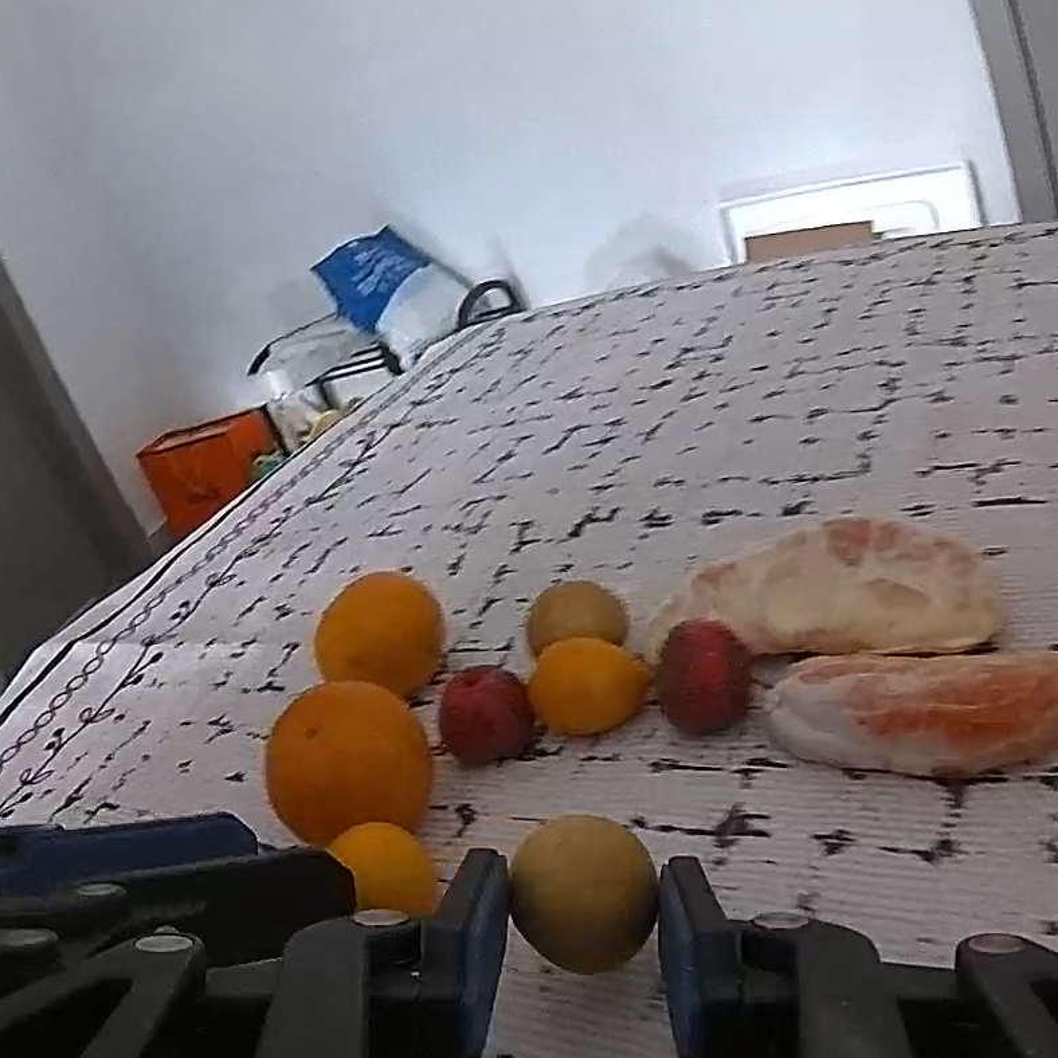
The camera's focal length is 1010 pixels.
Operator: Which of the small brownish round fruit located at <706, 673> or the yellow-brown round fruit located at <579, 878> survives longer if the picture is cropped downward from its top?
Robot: The yellow-brown round fruit.
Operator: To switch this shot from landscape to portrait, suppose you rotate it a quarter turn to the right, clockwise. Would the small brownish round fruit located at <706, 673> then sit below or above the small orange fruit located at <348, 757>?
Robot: Below.
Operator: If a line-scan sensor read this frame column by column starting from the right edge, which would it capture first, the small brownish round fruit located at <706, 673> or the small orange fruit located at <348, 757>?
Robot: The small brownish round fruit.
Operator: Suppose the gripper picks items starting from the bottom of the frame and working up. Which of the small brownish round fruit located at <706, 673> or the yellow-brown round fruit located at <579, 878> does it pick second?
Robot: The small brownish round fruit.
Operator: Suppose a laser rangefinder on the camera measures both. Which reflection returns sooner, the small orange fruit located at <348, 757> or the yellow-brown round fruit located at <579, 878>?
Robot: The yellow-brown round fruit.
